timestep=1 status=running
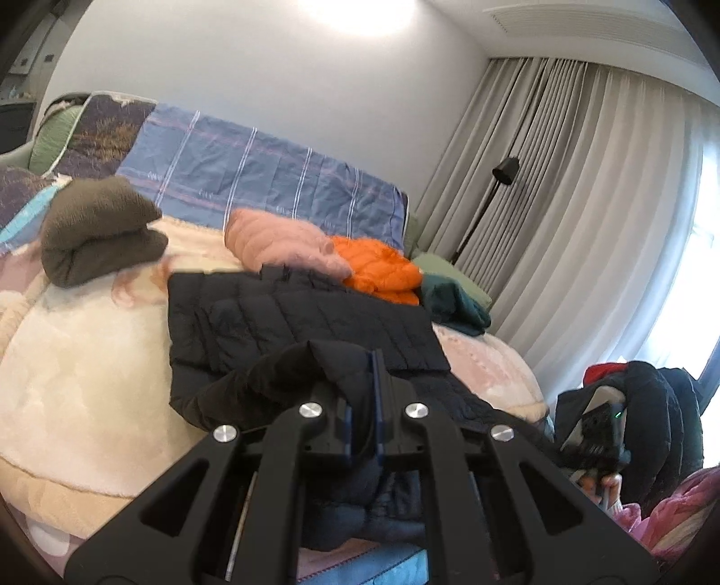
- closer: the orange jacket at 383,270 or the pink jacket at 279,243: The pink jacket
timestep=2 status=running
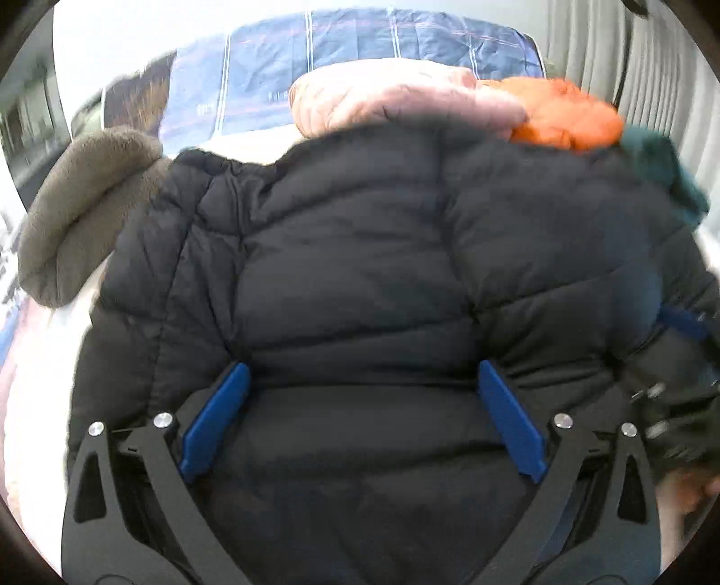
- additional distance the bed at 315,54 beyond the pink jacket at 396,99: 51.4cm
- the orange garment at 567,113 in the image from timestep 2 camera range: 22.7cm
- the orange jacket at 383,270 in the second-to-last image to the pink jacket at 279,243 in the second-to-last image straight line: 27.6cm
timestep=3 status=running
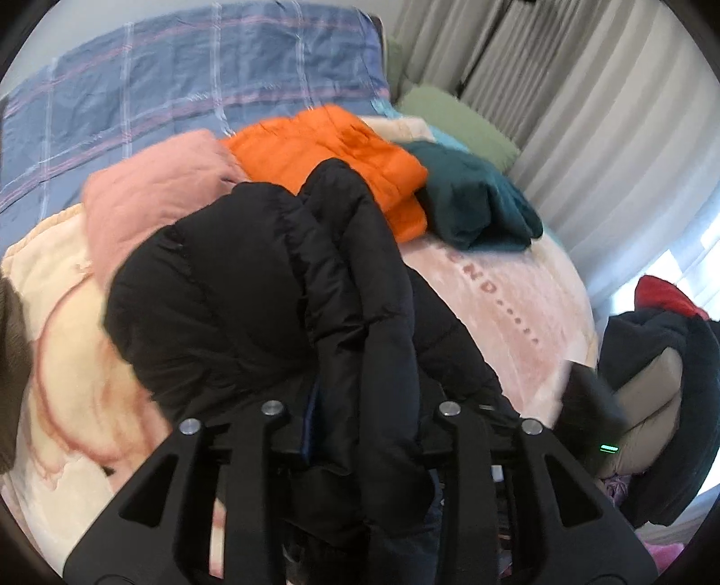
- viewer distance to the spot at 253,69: 67.5cm
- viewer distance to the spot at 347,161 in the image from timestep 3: 34.9cm
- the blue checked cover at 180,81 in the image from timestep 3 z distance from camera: 55.6cm
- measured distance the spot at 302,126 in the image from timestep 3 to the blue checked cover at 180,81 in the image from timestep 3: 62.5cm
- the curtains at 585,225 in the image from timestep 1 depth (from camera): 102.9cm
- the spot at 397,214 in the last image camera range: 39.8cm
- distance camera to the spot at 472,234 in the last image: 42.0cm
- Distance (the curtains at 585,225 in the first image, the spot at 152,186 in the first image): 194.2cm
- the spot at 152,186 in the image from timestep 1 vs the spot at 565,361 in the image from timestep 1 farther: The spot at 565,361 in the image from timestep 1
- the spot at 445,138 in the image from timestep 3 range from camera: 83.2cm
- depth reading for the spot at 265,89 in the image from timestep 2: 70.3cm
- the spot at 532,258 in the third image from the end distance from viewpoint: 132.0cm
